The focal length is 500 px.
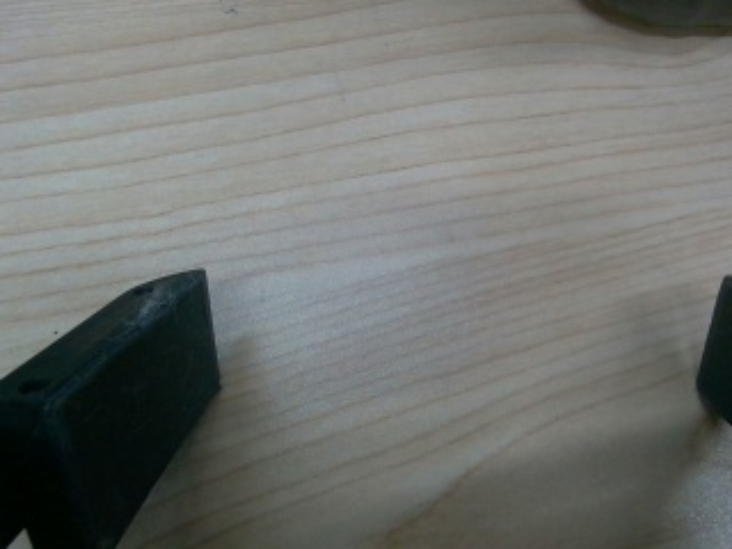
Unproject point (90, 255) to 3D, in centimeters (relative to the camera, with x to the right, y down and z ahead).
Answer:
(-6.1, -0.4, 11.6)

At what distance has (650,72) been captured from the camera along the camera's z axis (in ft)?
0.410

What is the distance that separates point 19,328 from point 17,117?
0.059 m

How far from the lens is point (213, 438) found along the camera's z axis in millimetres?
96

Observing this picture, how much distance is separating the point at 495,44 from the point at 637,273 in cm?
7.3

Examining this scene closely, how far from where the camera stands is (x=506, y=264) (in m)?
0.106

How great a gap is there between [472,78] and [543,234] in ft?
0.158

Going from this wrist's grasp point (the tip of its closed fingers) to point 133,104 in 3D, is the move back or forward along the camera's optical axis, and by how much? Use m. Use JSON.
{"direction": "forward", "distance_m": 0.021}

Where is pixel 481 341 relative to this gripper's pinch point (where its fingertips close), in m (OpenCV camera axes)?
(0.003, 0.006, -0.013)

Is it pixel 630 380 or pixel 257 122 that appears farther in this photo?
pixel 257 122

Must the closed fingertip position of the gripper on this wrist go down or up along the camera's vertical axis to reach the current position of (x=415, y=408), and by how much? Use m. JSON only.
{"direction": "down", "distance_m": 0.018}

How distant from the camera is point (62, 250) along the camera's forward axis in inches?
4.59

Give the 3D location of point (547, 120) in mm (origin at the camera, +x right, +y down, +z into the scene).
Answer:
(46, -39, 121)

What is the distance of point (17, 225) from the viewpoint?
0.120 meters

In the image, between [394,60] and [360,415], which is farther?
[394,60]

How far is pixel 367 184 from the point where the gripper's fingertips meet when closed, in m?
0.035

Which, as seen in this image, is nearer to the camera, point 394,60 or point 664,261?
point 664,261

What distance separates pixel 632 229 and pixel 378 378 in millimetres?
66

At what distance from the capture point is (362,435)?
94 millimetres

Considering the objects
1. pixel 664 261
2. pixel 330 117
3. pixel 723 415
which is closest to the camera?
pixel 723 415

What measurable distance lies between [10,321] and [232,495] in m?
0.061

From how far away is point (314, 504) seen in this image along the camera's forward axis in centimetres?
9.0

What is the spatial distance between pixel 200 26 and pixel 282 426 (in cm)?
11.4

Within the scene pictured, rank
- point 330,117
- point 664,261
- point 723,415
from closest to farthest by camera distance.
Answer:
point 723,415
point 664,261
point 330,117

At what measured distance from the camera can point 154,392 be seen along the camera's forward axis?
0.234ft

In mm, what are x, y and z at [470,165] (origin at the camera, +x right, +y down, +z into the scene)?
(25, -26, 117)

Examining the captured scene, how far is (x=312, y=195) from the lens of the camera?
4.61 inches
